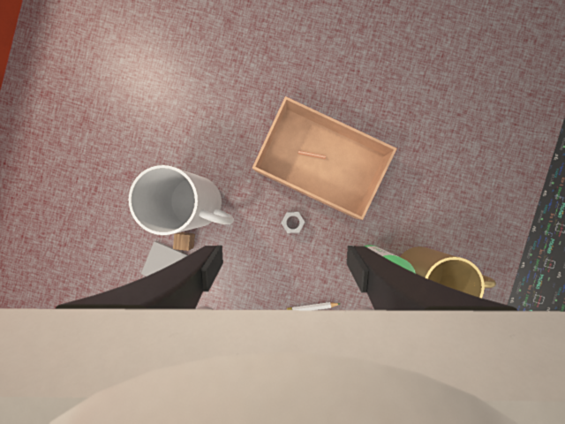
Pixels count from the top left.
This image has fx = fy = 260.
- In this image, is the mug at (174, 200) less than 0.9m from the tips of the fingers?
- Yes.
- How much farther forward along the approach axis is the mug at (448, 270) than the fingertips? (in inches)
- Measured along the approach axis, the fingertips are short of the mug at (448, 270) by 10.0in.
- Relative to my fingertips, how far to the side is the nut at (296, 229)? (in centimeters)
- The lateral move that lines the hand up with the nut at (296, 229) is 1.8cm right.
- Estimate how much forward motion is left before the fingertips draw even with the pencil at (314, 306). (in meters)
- To be level with the pencil at (314, 306), the gripper must still advance 0.250m.
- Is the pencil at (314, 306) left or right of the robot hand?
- Aligning the TCP with the pencil at (314, 306) requires a shift to the right.
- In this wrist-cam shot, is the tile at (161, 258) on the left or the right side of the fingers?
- With the gripper as reference, the tile at (161, 258) sits to the left.
